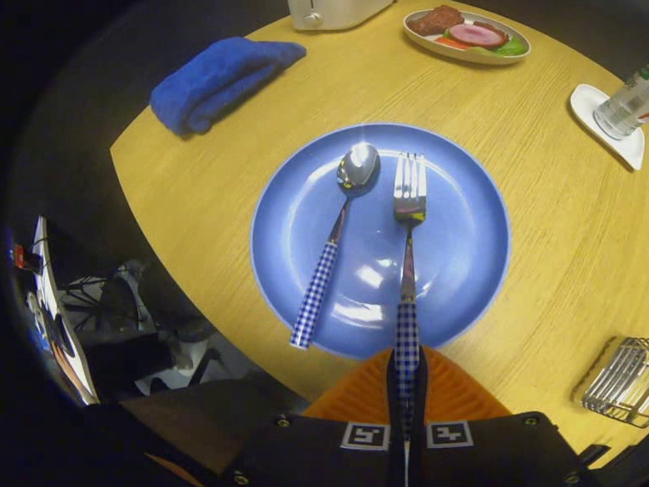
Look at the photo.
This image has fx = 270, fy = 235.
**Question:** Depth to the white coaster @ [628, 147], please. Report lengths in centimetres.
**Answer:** Maybe 16.2 cm.

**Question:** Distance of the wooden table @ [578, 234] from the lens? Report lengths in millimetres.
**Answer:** About 175 mm from the camera.

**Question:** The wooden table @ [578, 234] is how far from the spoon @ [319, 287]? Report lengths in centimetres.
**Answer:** They're about 24.5 cm apart.

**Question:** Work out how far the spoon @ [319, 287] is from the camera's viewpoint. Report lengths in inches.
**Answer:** The depth is 7.4 in.

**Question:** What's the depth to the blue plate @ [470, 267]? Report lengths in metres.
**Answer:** Roughly 0.186 m.

